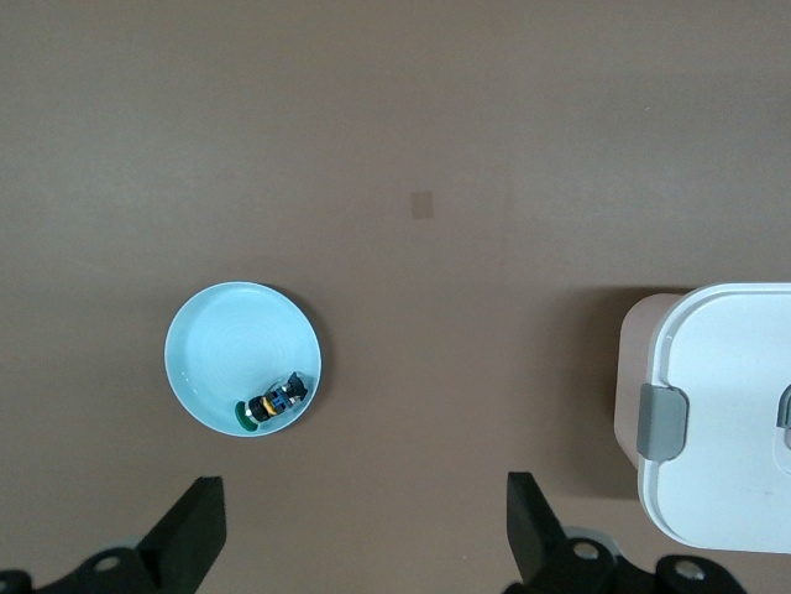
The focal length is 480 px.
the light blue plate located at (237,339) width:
185 mm
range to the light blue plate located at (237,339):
570 mm
